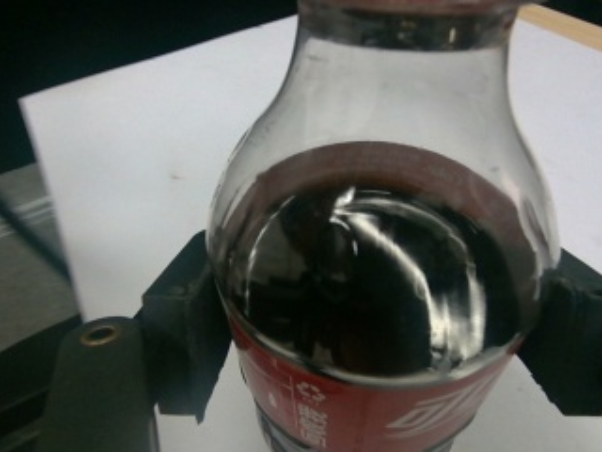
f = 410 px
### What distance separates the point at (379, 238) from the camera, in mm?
approx. 64 mm

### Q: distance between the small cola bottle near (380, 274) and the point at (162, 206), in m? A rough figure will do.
approx. 0.25 m

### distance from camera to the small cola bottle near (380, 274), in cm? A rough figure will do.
approx. 6 cm

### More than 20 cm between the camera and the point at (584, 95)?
yes

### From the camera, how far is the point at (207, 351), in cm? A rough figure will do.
approx. 8 cm

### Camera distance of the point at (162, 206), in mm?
approx. 291 mm

